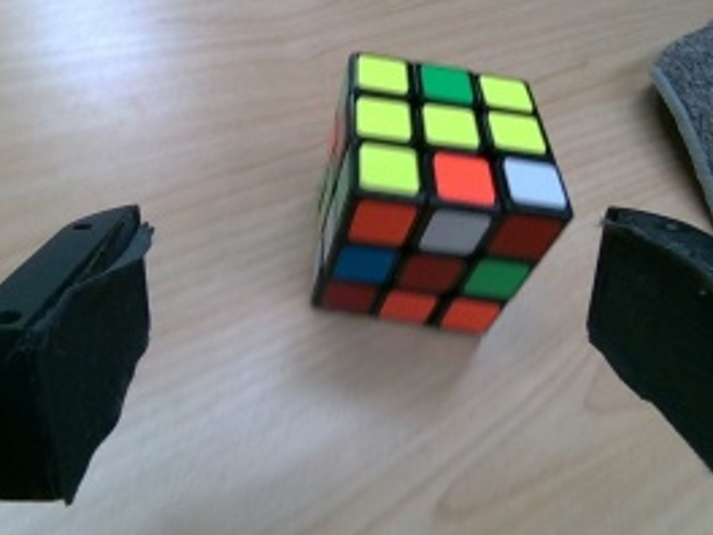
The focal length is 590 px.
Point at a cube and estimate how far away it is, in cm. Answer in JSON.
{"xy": [433, 190], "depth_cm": 13.9}
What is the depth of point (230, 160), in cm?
21.3
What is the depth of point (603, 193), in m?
0.234
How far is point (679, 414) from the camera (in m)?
0.082
